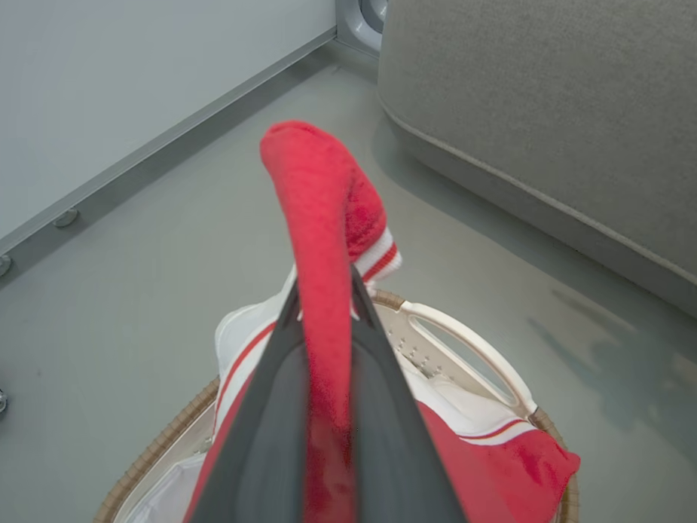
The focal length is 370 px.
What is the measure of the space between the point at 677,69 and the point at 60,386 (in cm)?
64.6

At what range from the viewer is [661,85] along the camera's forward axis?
0.881 ft

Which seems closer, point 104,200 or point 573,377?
point 573,377

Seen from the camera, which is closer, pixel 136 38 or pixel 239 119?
pixel 136 38

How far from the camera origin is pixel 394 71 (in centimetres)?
41.1

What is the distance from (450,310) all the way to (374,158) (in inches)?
10.42

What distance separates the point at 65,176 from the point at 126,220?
106 mm

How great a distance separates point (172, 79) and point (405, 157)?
1.154 feet

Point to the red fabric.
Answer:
[318,188]

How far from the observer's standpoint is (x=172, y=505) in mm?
255

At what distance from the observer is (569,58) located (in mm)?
293

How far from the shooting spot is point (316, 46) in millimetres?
623

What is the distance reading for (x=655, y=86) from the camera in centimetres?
27.1

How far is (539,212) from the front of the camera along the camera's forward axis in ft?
1.39

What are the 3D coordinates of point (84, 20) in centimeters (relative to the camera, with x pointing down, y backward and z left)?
(-25.3, -34.3, 27.5)

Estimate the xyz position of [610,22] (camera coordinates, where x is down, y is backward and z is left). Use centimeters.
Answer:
(-17.4, -26.6, -19.0)

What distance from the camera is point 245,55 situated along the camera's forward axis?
0.52 meters

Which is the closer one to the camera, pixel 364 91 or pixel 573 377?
pixel 573 377
